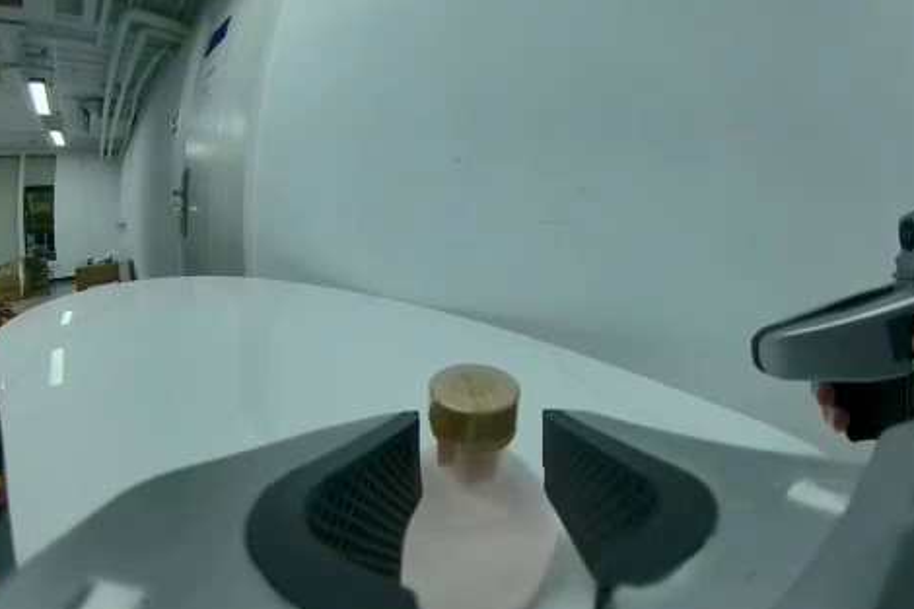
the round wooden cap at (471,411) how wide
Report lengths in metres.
0.028 m
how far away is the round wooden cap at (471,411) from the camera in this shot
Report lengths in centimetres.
8.2 cm
